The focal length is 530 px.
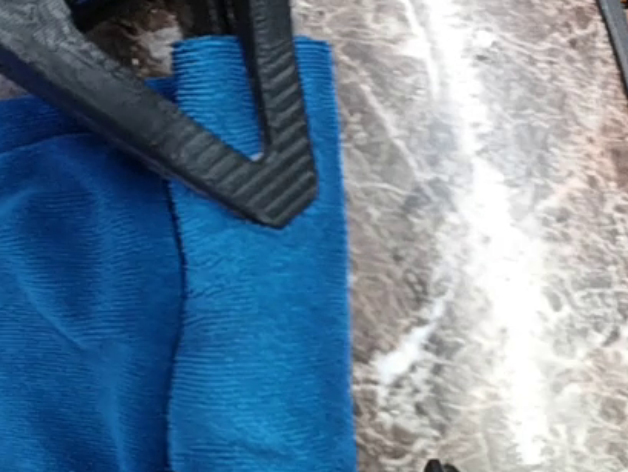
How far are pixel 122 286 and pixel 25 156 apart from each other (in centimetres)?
4.7

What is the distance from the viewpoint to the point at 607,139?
135 mm

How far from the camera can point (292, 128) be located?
107 mm

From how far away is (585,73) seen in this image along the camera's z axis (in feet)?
0.445

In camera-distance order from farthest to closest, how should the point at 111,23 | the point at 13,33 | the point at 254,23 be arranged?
1. the point at 111,23
2. the point at 254,23
3. the point at 13,33

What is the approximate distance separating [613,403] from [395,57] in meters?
0.117

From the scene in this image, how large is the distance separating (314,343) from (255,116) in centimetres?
4.9

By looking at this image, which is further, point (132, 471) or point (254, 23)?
point (132, 471)

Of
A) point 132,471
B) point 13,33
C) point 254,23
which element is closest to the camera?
point 13,33

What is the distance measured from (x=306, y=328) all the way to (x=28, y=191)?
0.266ft

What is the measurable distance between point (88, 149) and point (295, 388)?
7.9 cm

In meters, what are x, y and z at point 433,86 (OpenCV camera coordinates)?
(0.033, -0.040, 0.137)

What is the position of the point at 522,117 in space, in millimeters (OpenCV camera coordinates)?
(58, -32, 136)

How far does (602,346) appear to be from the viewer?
0.431 feet

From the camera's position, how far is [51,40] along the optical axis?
0.241 ft

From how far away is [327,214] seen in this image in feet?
0.384

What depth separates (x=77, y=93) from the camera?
0.080 metres

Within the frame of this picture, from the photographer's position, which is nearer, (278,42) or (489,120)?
(278,42)

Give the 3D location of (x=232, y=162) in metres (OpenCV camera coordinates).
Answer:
(-0.016, -0.014, 0.102)

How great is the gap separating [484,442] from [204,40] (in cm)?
12.2

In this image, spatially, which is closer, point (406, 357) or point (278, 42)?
point (278, 42)

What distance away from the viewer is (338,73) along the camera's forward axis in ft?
0.453

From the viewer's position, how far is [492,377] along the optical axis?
132 millimetres
